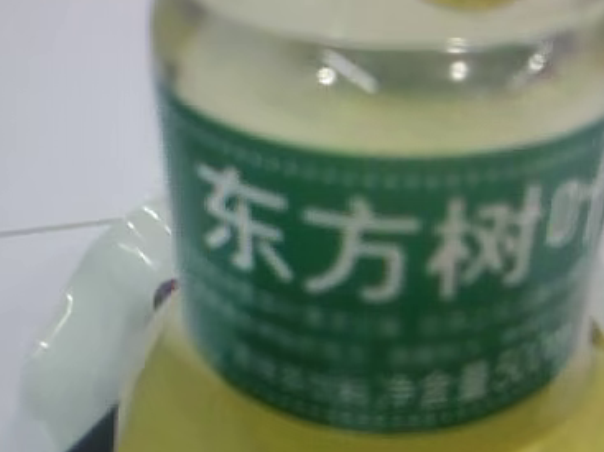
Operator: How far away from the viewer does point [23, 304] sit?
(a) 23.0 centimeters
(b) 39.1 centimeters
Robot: (b)
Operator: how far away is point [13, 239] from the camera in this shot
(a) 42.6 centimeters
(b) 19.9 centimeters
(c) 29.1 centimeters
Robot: (a)
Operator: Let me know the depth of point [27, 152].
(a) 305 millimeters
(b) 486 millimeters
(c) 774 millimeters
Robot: (b)
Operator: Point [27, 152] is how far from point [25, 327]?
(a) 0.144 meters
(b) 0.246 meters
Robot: (a)
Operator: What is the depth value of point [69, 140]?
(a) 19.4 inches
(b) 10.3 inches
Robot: (a)
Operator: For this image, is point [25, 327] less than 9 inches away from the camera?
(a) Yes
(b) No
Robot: (b)
